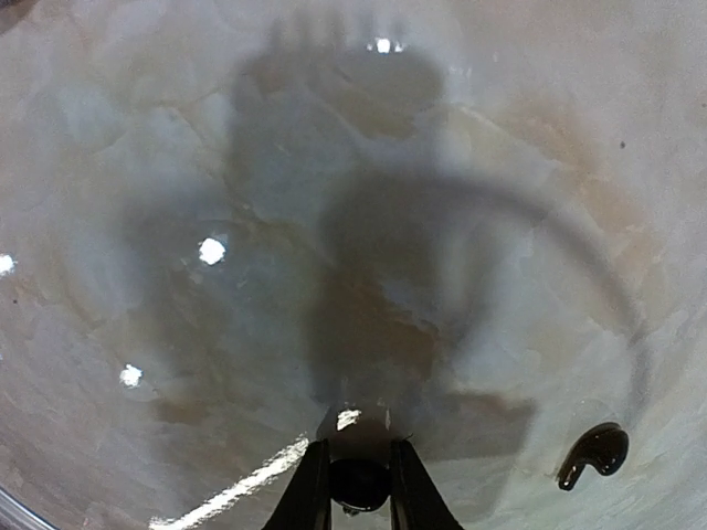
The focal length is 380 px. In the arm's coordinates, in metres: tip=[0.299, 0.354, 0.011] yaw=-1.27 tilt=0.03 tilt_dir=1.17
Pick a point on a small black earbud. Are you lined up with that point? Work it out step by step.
Small black earbud: pixel (359, 484)
Going straight down, the gripper lands at: (359, 457)
Error right in the picture ≈ 0.000 m
Error up in the picture ≈ -0.001 m
Picture right, in the arm's axes = (cos(yaw), sin(yaw)) = (cos(-1.27), sin(-1.27)) = (0.296, -0.955)
Picture up, in the arm's axes = (-sin(yaw), cos(yaw)) = (0.955, 0.296)
Move = error right × picture right + error up × picture up = 0.000 × (0.296, -0.955) + (-0.001) × (0.955, 0.296) = (-0.001, 0.000) m
Target = tip + move = (0.299, 0.354) + (-0.001, 0.000) = (0.298, 0.354) m
Distance to move = √((-0.001)² + 0.000²) = 0.001 m
Lined up (within 0.02 m)? 0.001 < 0.02, so yes
